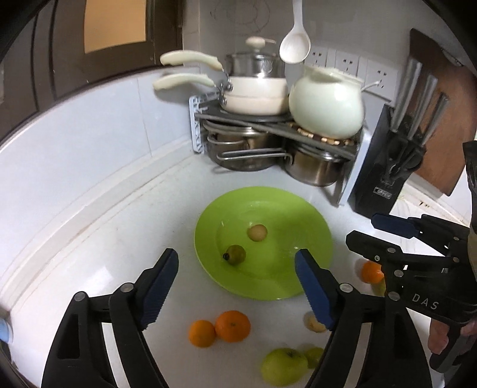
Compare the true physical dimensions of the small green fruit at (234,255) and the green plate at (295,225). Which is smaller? small green fruit
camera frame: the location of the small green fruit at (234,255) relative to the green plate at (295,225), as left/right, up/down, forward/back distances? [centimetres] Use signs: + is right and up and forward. [-10.5, -3.0, -6.7]
